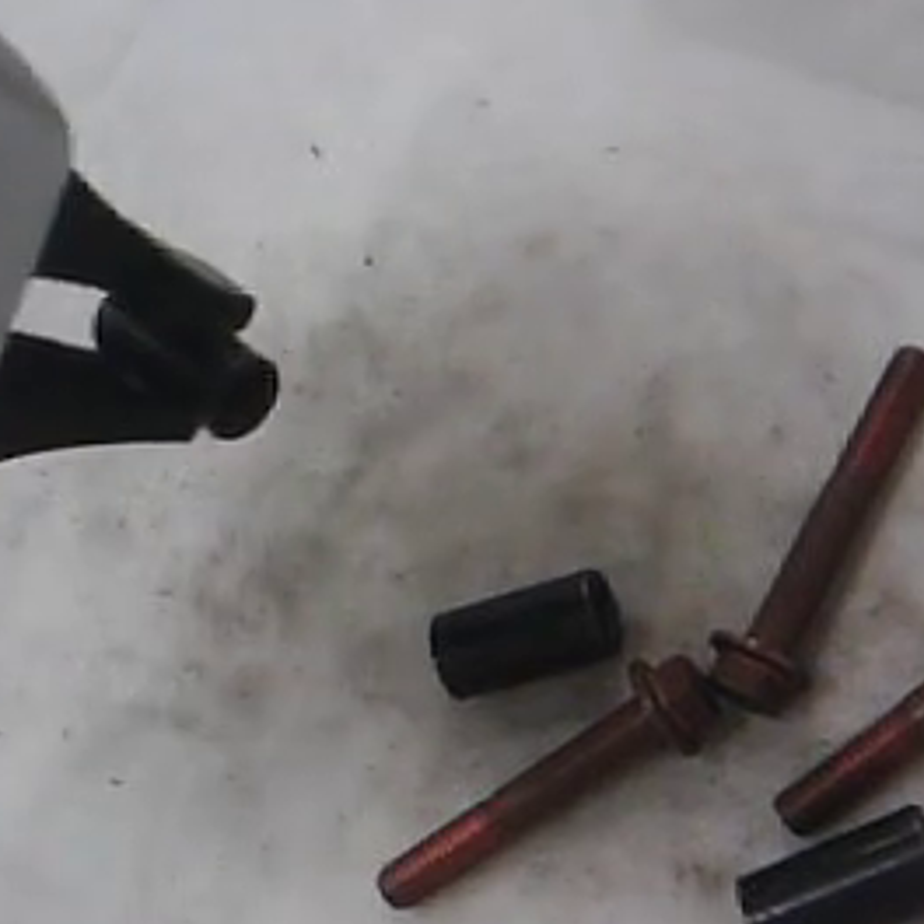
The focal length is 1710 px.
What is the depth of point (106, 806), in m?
0.369
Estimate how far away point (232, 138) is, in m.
0.412
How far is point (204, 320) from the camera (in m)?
0.309
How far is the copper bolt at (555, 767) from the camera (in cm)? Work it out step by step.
True size: about 6.6 cm
Opposite edges: (417, 843), (706, 685)
Size in the image = sqrt((706 - 417)^2 + (843 - 685)^2) = 329 px
Depth = focal length * true size / size in the image = 1710 * 6.6 / 329 = 34.3 cm
